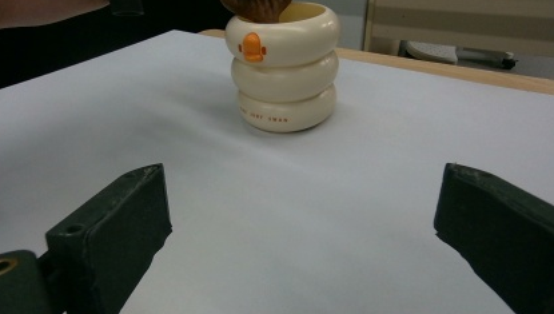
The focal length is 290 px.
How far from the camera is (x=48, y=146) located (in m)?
0.294

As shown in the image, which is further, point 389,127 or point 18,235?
point 389,127

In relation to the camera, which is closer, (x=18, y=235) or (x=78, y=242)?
(x=78, y=242)

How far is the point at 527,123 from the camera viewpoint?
10.55 inches

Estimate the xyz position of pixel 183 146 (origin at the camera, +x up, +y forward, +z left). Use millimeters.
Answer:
(10, 279, 90)

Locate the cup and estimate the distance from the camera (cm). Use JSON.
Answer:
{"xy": [283, 67], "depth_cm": 24.0}

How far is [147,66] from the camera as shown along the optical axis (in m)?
0.456

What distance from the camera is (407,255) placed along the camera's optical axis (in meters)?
0.173

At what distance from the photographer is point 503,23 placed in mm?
1094

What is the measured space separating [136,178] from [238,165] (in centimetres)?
17.6

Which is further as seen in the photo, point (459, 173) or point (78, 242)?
point (459, 173)

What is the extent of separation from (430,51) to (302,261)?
1916 mm

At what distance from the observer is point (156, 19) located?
2.996ft

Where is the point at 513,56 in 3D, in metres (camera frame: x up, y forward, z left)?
(0.604, 1.740, -1.424)

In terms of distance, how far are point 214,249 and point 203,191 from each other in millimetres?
55

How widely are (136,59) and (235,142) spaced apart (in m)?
0.324

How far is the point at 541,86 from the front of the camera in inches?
13.97

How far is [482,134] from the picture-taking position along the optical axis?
260mm
